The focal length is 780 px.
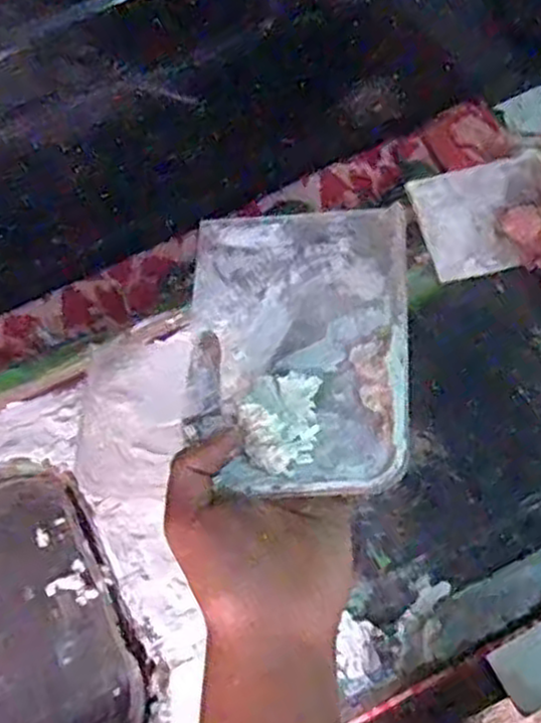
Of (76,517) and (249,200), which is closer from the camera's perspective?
(76,517)

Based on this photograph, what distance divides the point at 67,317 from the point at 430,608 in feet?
1.47

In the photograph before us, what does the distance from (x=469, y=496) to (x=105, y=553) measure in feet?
1.01

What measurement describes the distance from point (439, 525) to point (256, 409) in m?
0.33

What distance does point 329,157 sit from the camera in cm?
83.7

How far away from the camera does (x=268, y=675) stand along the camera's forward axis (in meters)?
0.34

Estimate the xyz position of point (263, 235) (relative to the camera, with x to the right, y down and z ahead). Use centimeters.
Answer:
(-0.4, -7.0, 42.7)

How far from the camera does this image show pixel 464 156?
82.0 cm

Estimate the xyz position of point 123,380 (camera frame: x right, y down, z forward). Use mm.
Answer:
(-129, 16, 688)

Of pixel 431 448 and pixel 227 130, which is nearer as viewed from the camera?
pixel 431 448

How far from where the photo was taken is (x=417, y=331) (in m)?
0.69

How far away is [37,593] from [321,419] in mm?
388

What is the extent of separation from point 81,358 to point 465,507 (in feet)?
1.18

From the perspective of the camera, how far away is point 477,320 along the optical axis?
687mm

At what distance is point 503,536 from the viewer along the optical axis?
0.64 m

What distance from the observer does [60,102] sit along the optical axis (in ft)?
2.50

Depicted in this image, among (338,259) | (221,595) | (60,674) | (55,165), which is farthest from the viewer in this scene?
(55,165)

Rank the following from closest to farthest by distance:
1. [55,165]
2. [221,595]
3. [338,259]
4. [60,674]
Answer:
[221,595] → [338,259] → [60,674] → [55,165]

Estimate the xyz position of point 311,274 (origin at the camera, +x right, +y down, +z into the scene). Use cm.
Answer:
(2.2, -4.6, 41.1)

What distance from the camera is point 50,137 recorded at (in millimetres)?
772

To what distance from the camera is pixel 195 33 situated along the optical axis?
78.8cm

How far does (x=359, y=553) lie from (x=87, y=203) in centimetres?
44.5

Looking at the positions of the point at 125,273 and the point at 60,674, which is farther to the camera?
the point at 125,273
